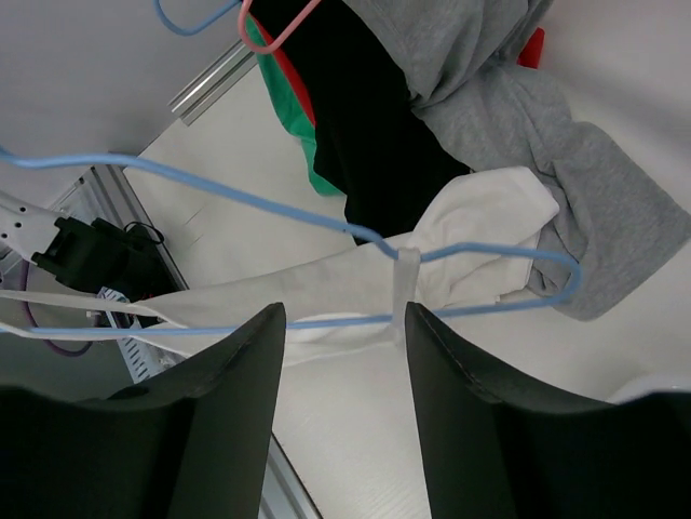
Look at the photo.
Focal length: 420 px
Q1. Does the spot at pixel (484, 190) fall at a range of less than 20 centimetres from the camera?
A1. no

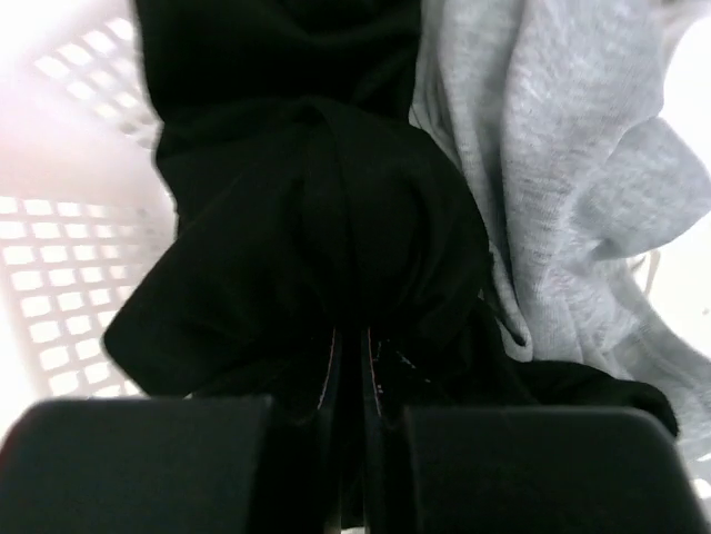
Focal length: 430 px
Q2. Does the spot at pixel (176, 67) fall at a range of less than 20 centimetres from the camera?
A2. yes

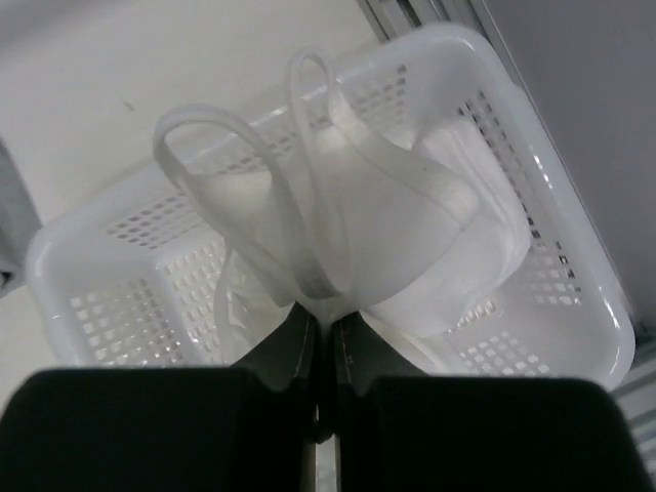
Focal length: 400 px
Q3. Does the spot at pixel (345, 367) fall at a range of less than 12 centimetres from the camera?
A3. yes

